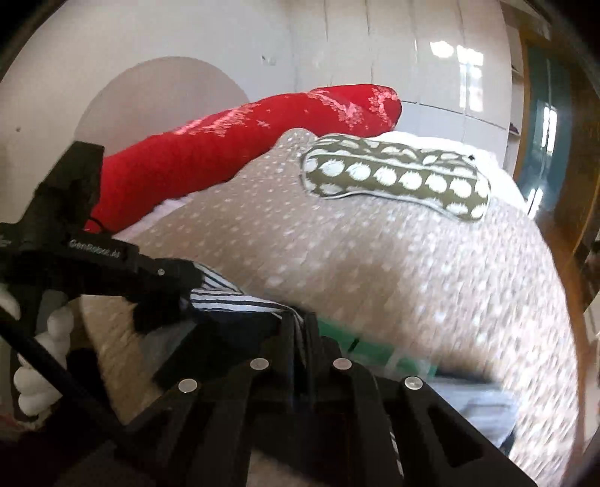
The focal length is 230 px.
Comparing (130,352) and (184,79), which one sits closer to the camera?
(130,352)

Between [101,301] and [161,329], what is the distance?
152mm

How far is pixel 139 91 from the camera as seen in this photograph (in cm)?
92.6

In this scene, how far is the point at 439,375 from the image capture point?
0.541 feet

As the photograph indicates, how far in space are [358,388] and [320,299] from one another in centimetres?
19.2

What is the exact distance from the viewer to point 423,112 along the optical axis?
4.717ft

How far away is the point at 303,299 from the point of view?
0.841ft

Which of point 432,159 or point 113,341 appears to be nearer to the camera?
point 113,341

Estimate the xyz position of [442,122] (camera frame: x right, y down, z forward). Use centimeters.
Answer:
(123.0, -114.0, 139.7)

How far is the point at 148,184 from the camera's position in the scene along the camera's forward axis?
44.8 cm

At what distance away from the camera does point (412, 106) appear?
1467 millimetres

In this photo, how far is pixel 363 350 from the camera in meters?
0.19

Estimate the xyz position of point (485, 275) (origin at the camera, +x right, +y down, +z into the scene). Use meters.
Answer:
(0.274, 0.024, 0.250)

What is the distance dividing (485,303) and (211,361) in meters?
0.32

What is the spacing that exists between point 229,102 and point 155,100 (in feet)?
2.12

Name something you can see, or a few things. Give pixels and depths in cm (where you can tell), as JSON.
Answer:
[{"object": "red pillow", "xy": [225, 150], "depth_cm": 53.3}, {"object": "striped pants", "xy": [233, 300]}]

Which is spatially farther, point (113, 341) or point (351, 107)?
point (351, 107)

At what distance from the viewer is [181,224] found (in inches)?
16.25
